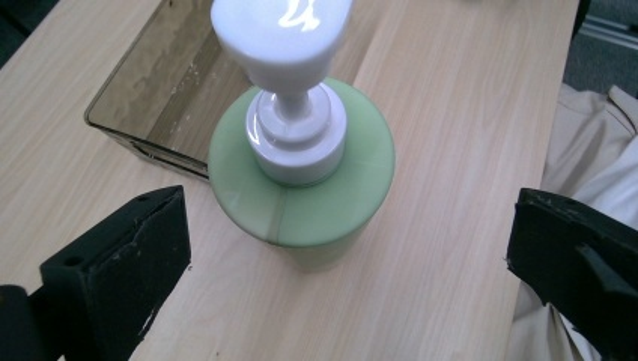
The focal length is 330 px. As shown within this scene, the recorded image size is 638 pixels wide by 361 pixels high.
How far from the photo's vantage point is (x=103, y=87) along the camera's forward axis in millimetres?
273

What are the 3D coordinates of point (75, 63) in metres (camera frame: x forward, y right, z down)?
(0.379, -0.285, -0.137)

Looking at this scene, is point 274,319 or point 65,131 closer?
point 274,319

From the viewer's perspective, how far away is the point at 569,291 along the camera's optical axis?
0.233 feet

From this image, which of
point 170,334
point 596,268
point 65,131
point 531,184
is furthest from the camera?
point 65,131

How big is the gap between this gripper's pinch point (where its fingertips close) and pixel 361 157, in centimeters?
2.8

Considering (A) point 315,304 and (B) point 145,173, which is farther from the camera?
(B) point 145,173

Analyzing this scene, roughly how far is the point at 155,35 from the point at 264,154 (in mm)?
271

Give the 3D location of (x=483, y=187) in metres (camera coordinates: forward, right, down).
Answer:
(0.319, 0.161, 0.006)

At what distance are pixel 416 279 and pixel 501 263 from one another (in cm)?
8.0

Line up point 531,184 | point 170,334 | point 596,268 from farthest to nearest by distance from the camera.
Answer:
point 531,184 > point 170,334 > point 596,268

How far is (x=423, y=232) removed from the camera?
0.31 m

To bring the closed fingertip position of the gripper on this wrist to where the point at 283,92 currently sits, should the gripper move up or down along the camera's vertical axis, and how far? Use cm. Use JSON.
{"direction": "up", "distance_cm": 2.7}

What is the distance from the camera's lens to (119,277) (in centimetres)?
6.2

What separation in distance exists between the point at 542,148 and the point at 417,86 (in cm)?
14.1

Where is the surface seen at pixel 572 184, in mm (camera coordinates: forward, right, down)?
(353, 276, 4)

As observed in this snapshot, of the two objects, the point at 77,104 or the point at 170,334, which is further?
the point at 77,104

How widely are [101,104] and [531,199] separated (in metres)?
0.32

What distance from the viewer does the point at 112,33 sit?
1.284ft

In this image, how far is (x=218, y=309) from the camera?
0.953 ft

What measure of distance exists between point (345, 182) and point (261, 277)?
0.20 meters

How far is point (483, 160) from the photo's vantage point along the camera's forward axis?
32.8cm

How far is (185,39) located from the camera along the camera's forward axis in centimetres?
35.0

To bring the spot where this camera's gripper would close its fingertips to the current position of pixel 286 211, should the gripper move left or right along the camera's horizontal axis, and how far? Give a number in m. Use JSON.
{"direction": "left", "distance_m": 0.022}

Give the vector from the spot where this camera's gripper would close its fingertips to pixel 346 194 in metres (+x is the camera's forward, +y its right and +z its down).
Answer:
(0.016, 0.001, -0.002)

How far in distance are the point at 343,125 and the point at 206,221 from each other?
24.1 cm

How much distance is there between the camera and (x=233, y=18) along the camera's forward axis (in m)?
0.07
